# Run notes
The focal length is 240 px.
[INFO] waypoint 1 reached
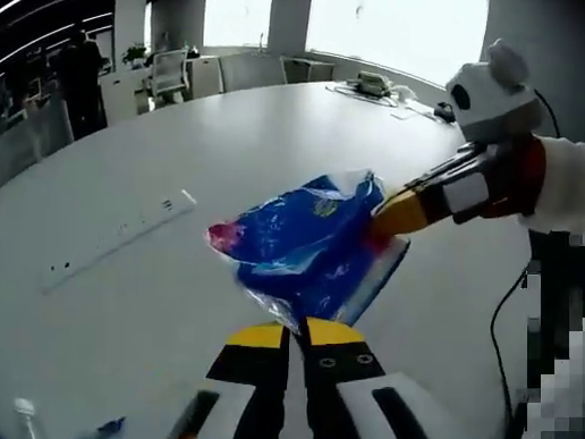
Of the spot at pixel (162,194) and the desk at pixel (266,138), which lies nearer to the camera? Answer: the spot at pixel (162,194)
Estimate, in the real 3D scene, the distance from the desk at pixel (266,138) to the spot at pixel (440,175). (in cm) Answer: 45 cm
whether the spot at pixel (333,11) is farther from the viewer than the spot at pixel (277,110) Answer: yes
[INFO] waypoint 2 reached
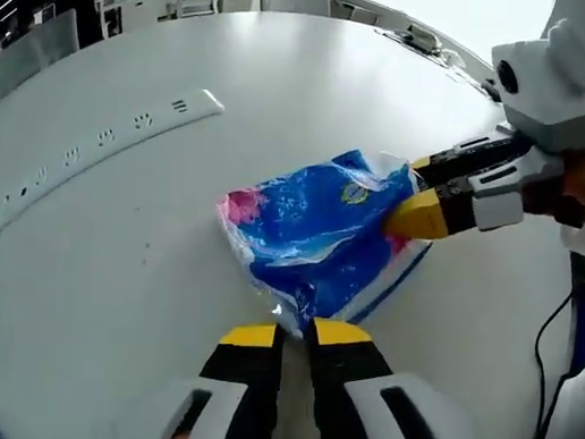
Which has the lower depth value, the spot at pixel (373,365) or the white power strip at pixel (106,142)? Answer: the spot at pixel (373,365)
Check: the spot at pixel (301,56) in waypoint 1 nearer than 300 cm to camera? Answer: yes
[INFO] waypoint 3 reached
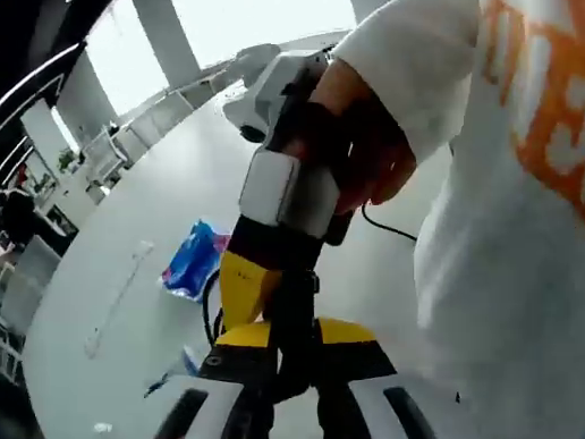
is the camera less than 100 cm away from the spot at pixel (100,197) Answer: no
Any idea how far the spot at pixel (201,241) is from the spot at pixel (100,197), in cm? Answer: 324 cm
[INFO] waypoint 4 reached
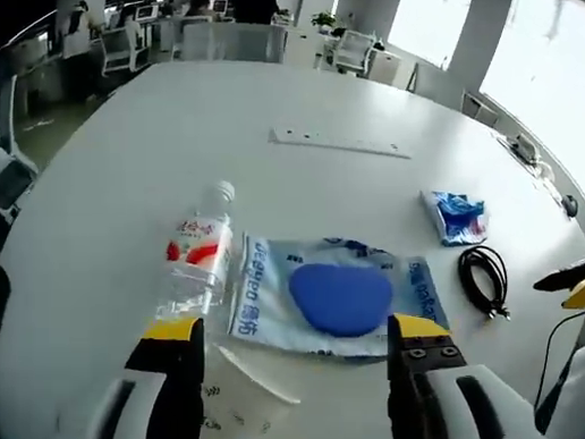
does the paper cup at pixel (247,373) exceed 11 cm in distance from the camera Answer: yes
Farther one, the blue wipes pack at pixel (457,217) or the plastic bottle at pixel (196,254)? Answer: the blue wipes pack
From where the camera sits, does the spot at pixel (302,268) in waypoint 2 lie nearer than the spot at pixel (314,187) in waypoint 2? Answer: yes
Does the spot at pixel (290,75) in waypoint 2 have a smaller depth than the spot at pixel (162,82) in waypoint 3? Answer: yes
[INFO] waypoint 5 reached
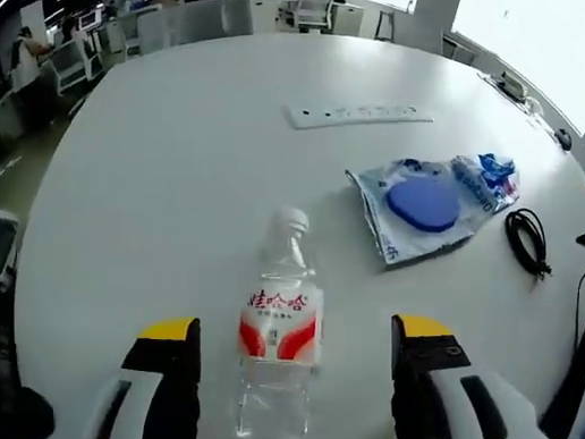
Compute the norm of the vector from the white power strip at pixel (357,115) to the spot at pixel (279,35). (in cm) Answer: 54 cm
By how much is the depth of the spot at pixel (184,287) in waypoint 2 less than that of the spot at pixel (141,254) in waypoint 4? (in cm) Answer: 9 cm
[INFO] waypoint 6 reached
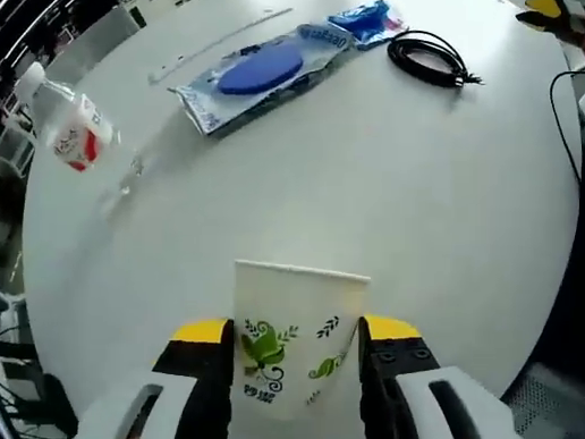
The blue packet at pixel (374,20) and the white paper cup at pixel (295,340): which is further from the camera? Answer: the blue packet
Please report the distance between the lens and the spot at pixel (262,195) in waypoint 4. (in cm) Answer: 30 cm
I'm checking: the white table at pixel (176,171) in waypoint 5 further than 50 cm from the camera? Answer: no
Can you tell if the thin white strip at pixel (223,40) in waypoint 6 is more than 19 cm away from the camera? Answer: yes
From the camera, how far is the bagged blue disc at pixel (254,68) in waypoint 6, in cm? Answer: 24 cm
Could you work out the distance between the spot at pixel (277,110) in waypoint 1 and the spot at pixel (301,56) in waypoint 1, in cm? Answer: 210 cm
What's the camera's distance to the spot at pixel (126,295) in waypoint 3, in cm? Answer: 37 cm
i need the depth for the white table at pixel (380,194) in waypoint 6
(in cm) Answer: 17 cm
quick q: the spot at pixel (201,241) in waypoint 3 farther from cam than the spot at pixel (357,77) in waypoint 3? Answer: yes
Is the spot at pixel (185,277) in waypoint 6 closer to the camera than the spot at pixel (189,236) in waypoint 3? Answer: yes
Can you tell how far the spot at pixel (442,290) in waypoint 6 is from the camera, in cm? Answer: 14 cm
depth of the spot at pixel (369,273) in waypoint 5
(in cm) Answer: 21 cm
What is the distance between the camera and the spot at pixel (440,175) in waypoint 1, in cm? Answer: 17 cm
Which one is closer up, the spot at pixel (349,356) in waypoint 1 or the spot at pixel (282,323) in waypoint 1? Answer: the spot at pixel (349,356) in waypoint 1
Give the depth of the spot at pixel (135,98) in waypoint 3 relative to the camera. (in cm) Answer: 278 cm
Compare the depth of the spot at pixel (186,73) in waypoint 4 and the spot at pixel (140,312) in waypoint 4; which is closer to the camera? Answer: the spot at pixel (140,312) in waypoint 4
